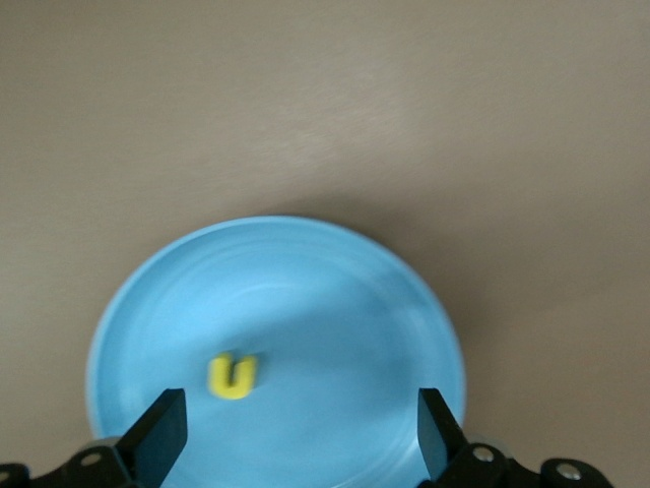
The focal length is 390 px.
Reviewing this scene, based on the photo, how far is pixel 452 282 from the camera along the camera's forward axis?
0.726 ft

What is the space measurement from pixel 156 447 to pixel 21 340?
156mm

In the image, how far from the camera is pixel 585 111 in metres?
0.208

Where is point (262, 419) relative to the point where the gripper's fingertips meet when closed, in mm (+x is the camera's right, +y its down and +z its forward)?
(-27, 35, 59)

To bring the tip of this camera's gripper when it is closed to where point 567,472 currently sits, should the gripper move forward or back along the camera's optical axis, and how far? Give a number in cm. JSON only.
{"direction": "back", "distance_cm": 7.0}

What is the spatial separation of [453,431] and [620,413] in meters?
0.188

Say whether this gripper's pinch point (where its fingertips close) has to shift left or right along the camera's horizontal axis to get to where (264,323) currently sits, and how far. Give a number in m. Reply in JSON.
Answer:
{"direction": "left", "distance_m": 0.025}

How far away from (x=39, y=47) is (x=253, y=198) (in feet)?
0.431

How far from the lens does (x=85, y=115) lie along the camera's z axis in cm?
20.4

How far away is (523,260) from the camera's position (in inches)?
8.66

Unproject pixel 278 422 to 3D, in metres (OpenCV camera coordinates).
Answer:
(-0.028, 0.099, 0.224)

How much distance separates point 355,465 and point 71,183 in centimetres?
22.4

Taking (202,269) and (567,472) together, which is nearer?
(567,472)

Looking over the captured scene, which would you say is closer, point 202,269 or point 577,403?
point 202,269

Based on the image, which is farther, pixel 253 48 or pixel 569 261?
pixel 569 261

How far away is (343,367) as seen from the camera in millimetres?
220

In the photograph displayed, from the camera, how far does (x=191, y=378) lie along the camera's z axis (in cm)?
21.9

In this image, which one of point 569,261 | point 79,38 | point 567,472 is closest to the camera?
point 567,472

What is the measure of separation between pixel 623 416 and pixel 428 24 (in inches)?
9.95

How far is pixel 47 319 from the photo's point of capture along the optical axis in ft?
0.726

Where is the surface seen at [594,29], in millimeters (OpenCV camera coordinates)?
(137, -112, 201)

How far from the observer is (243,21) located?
0.650 ft

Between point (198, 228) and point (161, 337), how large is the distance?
63mm

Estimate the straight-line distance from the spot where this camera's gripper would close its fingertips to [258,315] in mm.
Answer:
64

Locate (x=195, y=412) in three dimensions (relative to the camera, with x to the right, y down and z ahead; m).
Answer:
(-0.075, 0.093, 0.221)

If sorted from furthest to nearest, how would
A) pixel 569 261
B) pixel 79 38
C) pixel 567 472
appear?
pixel 569 261 → pixel 79 38 → pixel 567 472

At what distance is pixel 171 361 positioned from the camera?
0.711ft
